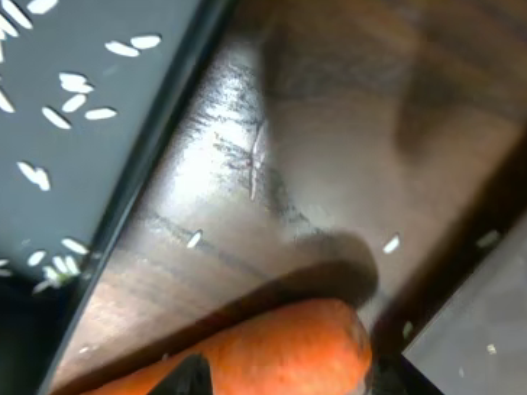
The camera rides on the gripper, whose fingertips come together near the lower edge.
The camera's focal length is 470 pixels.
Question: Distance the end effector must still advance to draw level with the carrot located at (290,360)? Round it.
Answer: Close to 0.02 m.

